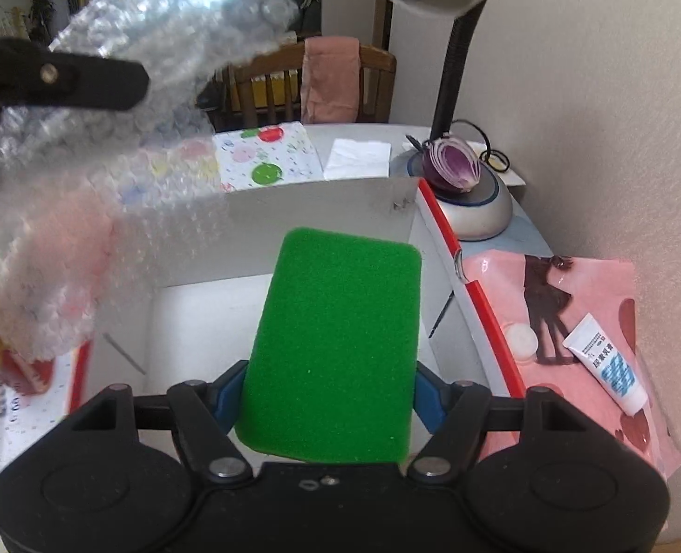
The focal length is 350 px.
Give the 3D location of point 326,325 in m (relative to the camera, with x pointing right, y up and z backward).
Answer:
(-0.005, -0.019, -0.132)

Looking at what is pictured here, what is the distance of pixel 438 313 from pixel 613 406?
230mm

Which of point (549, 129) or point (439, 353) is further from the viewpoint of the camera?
point (549, 129)

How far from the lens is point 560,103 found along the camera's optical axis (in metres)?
0.371

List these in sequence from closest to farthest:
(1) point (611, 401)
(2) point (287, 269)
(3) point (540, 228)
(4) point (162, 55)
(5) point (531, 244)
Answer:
(4) point (162, 55), (2) point (287, 269), (1) point (611, 401), (5) point (531, 244), (3) point (540, 228)

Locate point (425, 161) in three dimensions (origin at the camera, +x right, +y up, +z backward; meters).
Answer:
(0.098, 0.134, -0.381)

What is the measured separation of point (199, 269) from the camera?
0.327m

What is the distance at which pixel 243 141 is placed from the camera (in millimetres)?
510

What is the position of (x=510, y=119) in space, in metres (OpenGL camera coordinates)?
(0.285, 0.265, -0.490)

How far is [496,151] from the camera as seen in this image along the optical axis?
0.515 meters

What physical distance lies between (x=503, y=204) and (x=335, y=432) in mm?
393

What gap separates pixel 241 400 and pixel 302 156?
0.431 meters

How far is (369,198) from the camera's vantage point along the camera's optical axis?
0.992 ft

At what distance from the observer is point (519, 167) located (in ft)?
1.640

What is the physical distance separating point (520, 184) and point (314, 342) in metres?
0.491

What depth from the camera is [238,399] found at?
0.369 feet

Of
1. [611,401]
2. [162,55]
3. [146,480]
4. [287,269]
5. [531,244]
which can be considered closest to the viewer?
[146,480]

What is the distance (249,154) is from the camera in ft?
1.603

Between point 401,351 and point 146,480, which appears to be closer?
point 146,480

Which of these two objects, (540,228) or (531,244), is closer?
(531,244)

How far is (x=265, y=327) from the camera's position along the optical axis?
0.428ft

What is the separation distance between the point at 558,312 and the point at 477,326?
0.178 m

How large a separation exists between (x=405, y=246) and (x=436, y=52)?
0.718 metres
